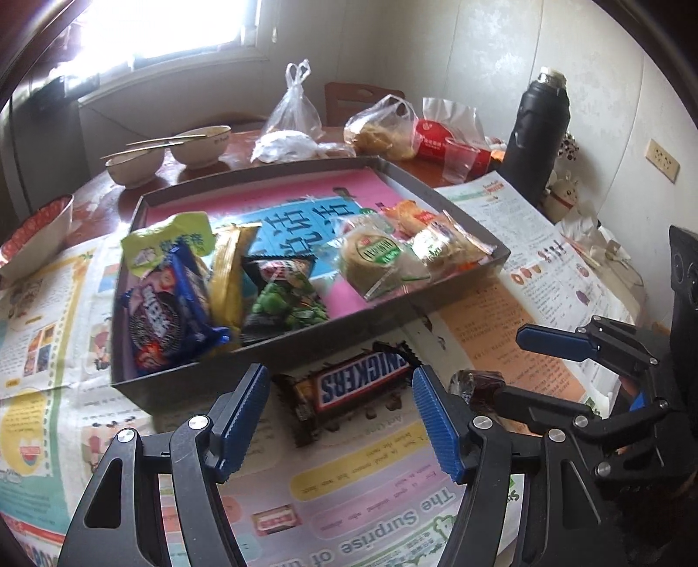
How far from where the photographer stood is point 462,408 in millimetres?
83

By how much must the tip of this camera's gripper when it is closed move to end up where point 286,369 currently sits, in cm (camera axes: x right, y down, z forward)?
(-3.3, 0.6, 2.0)

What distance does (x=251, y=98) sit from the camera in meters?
0.946

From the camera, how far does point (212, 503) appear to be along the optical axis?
0.044 meters

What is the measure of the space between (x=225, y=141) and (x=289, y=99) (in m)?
0.153

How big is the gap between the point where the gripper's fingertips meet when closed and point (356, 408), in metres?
0.030

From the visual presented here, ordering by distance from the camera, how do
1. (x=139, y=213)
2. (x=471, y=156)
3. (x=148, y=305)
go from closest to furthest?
1. (x=148, y=305)
2. (x=139, y=213)
3. (x=471, y=156)

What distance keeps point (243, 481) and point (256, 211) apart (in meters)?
0.237

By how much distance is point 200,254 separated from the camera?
0.181m

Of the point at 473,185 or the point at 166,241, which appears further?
the point at 473,185

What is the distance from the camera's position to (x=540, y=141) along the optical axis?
0.316 m

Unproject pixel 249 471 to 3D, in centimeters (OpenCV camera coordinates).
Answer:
(-4.7, 8.7, 11.0)

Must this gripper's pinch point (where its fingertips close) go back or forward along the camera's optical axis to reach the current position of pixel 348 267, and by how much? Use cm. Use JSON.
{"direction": "forward", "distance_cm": 1.9}

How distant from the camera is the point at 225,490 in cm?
10.0

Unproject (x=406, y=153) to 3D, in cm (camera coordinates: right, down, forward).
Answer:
(12.1, -27.8, 45.5)

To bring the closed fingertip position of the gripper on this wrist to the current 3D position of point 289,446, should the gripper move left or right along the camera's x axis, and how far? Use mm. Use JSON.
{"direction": "left", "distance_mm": 28}

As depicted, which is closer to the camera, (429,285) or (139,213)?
(429,285)

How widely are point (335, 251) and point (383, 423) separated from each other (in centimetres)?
10.3

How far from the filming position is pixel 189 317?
0.109 metres

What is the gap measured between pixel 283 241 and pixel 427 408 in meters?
0.178

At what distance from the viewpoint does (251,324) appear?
5.45 inches

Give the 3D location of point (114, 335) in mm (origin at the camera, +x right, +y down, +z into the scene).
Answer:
(-128, 20, 109)

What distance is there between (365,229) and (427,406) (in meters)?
0.108

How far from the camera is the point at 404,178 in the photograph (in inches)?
11.95

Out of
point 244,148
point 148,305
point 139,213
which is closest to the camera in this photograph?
point 148,305

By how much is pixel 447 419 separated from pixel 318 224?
208mm

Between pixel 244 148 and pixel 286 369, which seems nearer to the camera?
pixel 286 369
